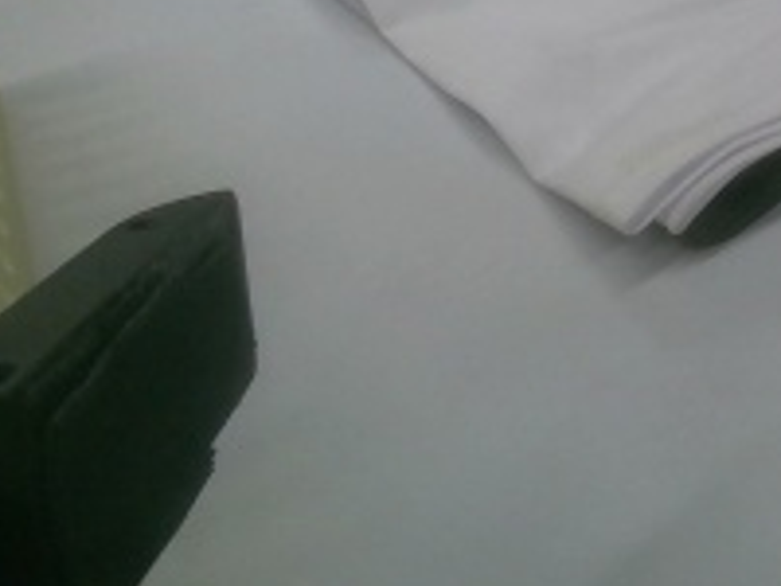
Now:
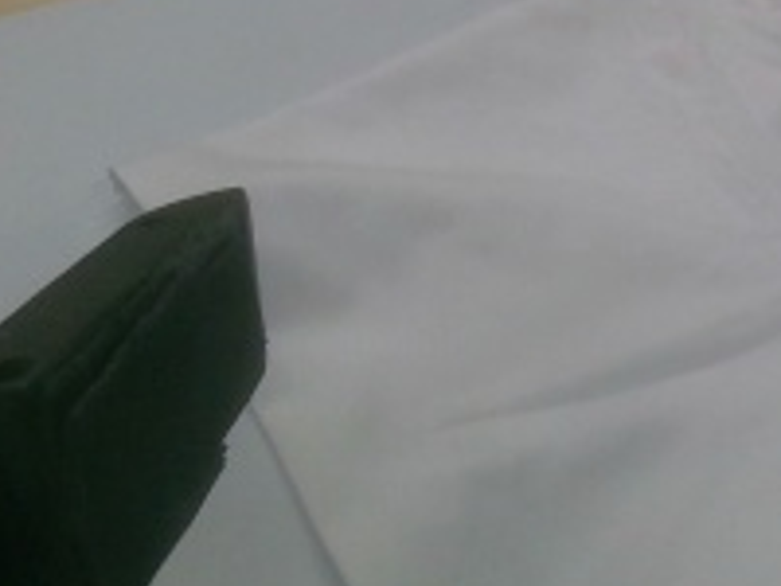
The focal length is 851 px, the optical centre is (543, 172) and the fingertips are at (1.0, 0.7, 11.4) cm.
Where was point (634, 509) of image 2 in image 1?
[671, 66]
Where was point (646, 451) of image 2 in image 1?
[680, 41]
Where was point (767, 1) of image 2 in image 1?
out of view
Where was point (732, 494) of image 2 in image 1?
[740, 51]
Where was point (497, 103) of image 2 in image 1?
out of view
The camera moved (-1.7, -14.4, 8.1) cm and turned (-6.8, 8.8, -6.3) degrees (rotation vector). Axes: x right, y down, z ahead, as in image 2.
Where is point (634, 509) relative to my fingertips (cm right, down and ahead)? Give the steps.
In image 1: (671, 66)
Lens distortion: small
With the camera's turn undone = (671, 66) rotated by (6.8, -8.8, 6.3) degrees = (557, -29)
Parallax in y = -29 - 509 = -538 px
Pixels from centre = -29 - 172 = -201 px
Depth = (focal length × move down - pixels from centre × move ahead) / parallax = (851 × (-14.4) - (-201) × 8.1) / (-538) = (-12254.4 - (-1628.1)) / (-538) = -10626.3 / (-538) = 19.8 cm
Right of the camera = (x - centre x) × depth / focal length = (634 - 543) × 19.8 / 851 = 2.1 cm
Down from the camera = (y - centre y) × depth / focal length = (509 - 172) × 19.8 / 851 = 7.8 cm
From the fingertips = (right, down, depth) - fingertips = (2.1, 7.8, 19.8) - (1.0, 0.7, 11.4) = (1.1, 7.1, 8.4) cm
Would closing now pinch that exact spot? no
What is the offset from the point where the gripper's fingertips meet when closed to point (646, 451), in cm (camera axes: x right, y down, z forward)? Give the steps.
In image 1: (680, 41)
Lens distortion: small
With the camera's turn undone = (680, 41) rotated by (6.8, -8.8, 6.3) degrees = (569, -53)
Parallax in y = -53 - 451 = -504 px
Pixels from centre = -53 - 172 = -225 px
Depth = (focal length × move down - pixels from centre × move ahead) / parallax = (851 × (-14.4) - (-225) × 8.1) / (-504) = (-12254.4 - (-1822.5)) / (-504) = -10431.9 / (-504) = 20.7 cm
Right of the camera = (x - centre x) × depth / focal length = (646 - 543) × 20.7 / 851 = 2.5 cm
Down from the camera = (y - centre y) × depth / focal length = (451 - 172) × 20.7 / 851 = 6.8 cm
From the fingertips = (right, down, depth) - fingertips = (2.5, 6.8, 20.7) - (1.0, 0.7, 11.4) = (1.5, 6.1, 9.3) cm
Would closing now pinch that exact spot? no
